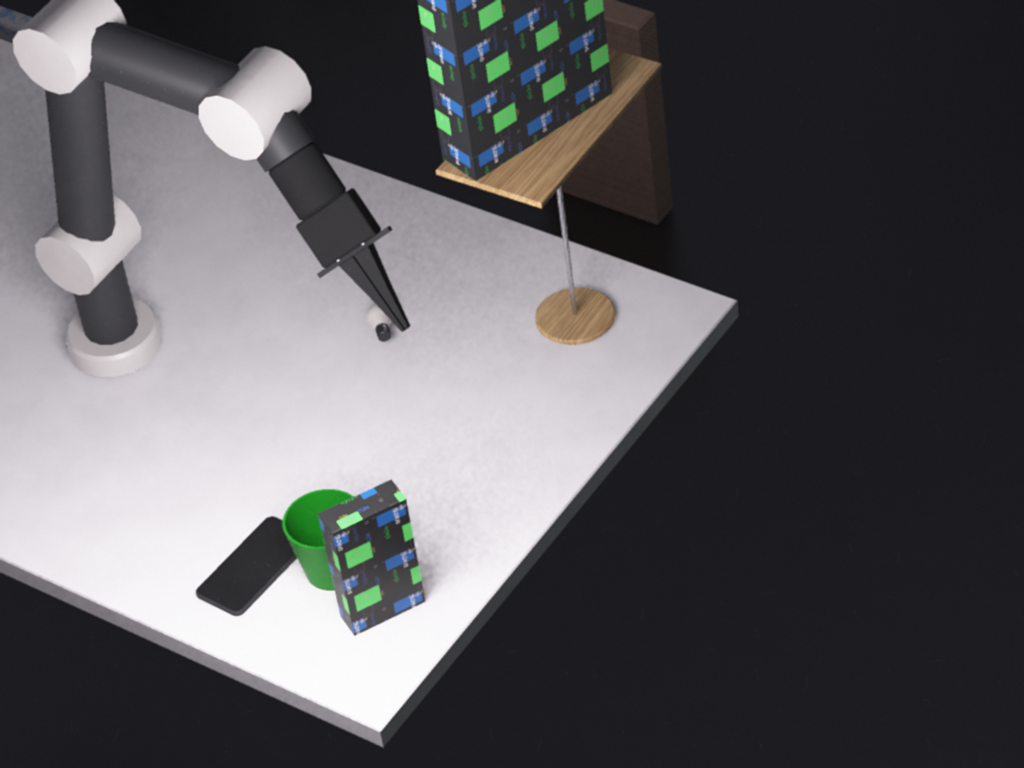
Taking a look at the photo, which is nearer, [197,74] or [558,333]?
[197,74]

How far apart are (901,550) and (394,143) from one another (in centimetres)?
131.4

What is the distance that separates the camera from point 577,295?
3.81 meters

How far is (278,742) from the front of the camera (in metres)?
4.54

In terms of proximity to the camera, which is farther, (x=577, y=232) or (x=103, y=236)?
(x=577, y=232)

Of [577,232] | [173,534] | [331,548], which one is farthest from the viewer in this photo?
[577,232]

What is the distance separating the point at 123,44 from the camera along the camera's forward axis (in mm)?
3440

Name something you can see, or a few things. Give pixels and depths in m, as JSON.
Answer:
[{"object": "bulb", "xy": [378, 322], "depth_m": 3.786}]

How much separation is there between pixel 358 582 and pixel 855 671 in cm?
130.7

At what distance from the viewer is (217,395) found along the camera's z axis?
376.1 cm

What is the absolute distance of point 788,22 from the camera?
5.61 m

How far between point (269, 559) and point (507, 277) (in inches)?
20.76

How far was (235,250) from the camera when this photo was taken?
12.952 feet

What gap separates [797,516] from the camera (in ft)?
15.58

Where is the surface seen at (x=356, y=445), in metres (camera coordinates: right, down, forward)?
(-0.183, 0.072, 3.675)

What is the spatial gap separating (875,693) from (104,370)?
1.31 metres

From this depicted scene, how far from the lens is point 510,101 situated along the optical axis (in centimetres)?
347.3

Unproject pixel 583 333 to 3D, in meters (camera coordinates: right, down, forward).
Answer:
(0.086, -0.061, 3.759)
